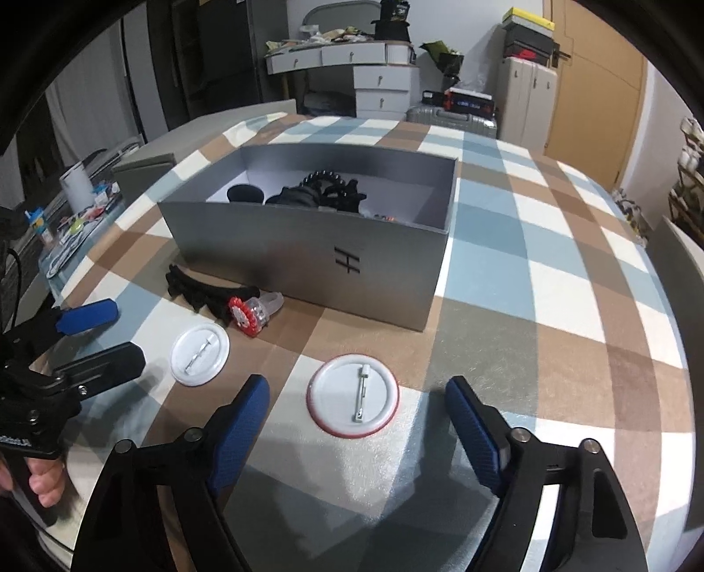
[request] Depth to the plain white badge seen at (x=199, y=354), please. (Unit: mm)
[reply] 134
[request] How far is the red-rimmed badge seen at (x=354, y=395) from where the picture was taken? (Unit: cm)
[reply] 12
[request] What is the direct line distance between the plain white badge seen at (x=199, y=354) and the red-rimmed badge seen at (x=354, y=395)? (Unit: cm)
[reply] 9
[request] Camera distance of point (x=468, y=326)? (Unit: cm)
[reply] 15
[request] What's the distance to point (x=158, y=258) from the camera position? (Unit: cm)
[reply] 20
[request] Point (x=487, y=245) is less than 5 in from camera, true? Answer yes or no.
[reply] No.
